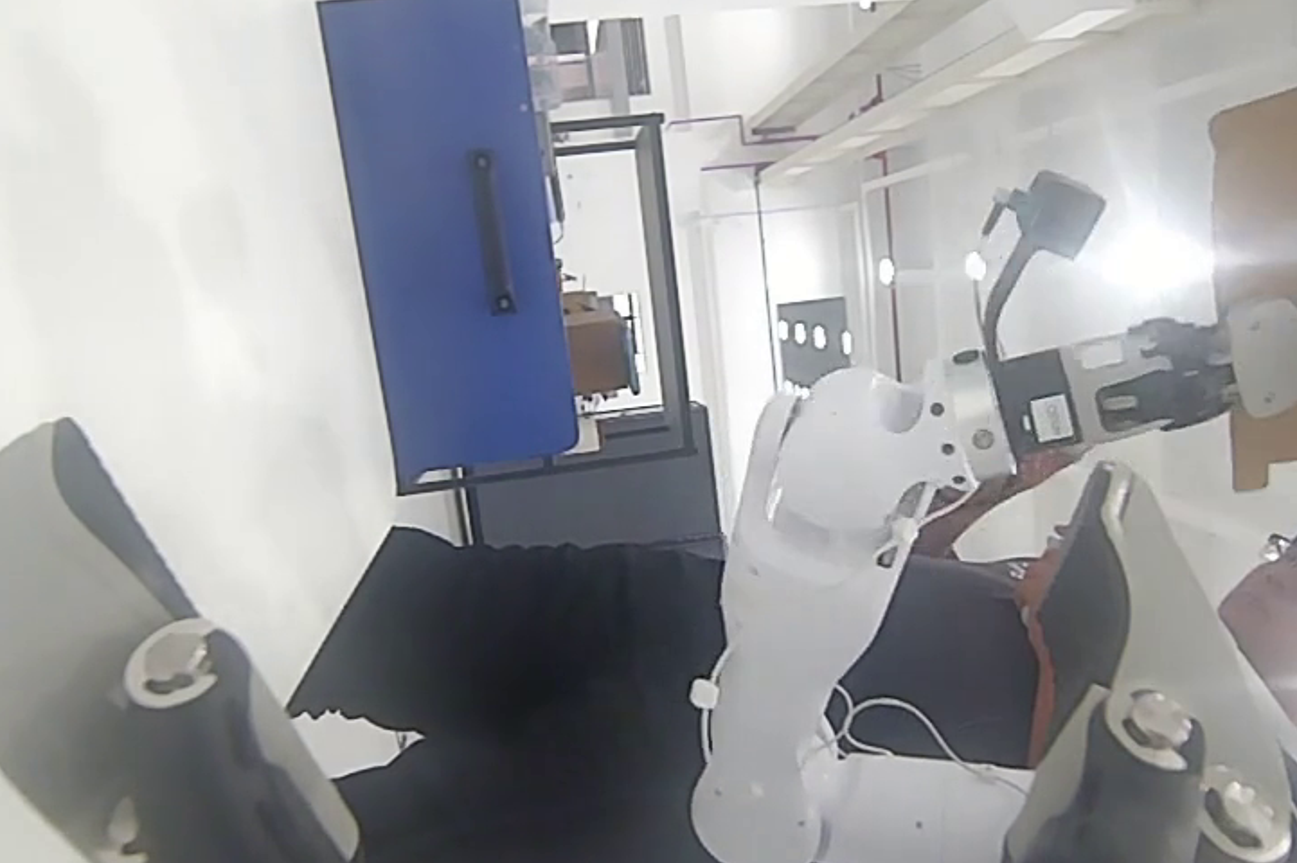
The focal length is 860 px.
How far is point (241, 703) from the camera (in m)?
0.08
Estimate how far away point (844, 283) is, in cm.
766.2
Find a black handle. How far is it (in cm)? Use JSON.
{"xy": [479, 157], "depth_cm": 70.7}
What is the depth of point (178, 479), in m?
0.31
